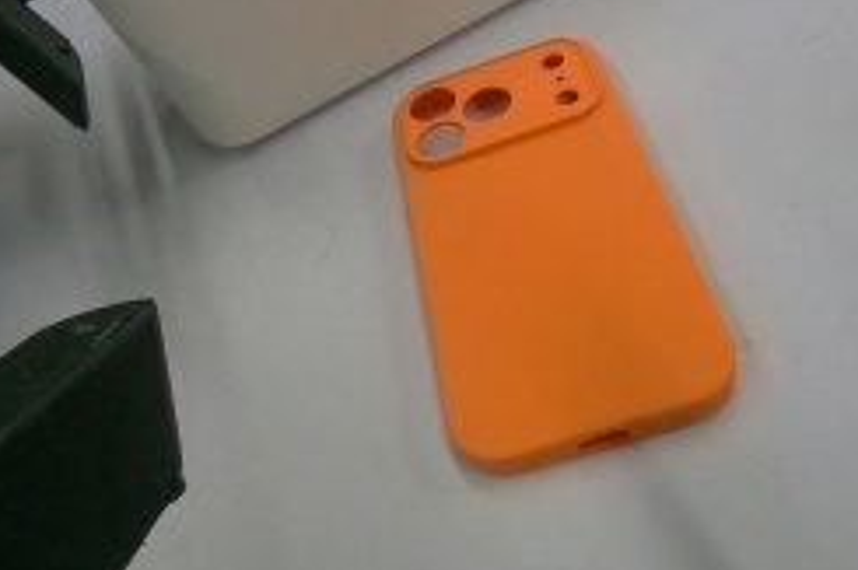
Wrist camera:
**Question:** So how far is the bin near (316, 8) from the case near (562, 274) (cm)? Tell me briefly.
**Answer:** Straight line: 13.5 cm.

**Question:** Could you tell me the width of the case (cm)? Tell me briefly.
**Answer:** Somewhere near 7.4 cm.

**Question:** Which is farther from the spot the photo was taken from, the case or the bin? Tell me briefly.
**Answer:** The bin is more distant.

